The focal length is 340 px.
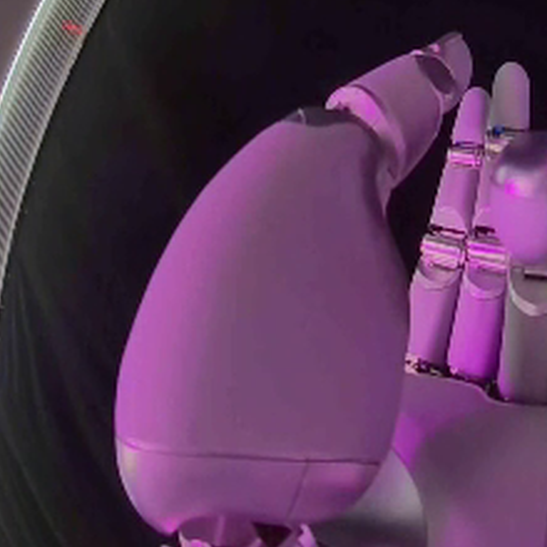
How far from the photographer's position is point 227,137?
27.01 inches

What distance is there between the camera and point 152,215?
0.785m

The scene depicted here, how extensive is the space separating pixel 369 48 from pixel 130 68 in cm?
70.3

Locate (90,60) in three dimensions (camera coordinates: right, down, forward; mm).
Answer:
(-659, -520, 1011)

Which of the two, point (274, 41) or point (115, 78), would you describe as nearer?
point (274, 41)

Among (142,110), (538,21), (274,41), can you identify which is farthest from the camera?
(142,110)

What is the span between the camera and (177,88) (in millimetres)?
776

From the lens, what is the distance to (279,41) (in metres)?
0.639

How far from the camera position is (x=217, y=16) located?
2.409ft

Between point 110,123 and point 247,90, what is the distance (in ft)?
1.567

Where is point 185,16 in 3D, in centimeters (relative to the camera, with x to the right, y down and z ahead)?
(-26.6, -51.8, 79.3)

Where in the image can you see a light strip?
(41, 48)

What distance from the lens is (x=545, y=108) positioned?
0.385m

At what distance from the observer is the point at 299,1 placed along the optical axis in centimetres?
62.3

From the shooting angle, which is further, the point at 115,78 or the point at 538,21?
the point at 115,78

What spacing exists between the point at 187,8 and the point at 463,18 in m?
0.699

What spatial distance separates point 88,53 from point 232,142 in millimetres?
772

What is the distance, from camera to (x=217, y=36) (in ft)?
2.383
